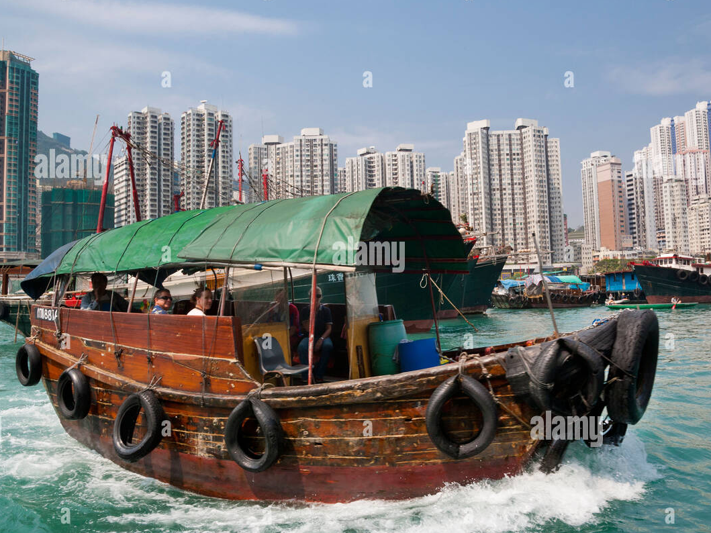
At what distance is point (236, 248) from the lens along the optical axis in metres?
5.14

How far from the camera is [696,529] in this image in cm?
428

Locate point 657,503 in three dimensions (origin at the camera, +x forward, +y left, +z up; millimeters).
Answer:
(4758, -2958, -2316)

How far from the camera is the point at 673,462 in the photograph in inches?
234

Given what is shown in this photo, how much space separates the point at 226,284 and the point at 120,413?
1877 millimetres

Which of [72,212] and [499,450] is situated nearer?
[499,450]

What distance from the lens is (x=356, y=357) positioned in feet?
17.6

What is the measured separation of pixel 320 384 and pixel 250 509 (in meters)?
1.40

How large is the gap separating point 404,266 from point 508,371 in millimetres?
2516

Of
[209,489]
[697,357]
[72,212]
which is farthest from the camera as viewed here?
[72,212]

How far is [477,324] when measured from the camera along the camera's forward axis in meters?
29.8

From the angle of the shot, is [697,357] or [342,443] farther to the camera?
[697,357]

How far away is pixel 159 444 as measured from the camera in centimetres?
541

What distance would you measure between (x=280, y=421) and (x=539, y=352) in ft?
7.69

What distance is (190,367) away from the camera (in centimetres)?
518

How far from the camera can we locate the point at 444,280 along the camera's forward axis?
1057 inches

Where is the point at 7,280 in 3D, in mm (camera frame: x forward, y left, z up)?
(14949, 10165, -415)

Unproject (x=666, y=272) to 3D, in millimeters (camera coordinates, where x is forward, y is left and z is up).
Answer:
(38047, -23909, -500)

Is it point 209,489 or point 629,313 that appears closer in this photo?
point 629,313

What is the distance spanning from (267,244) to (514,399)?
269 cm

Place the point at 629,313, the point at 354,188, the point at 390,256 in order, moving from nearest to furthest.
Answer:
the point at 629,313 → the point at 390,256 → the point at 354,188

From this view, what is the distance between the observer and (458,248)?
6.44 metres

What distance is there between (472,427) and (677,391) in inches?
310
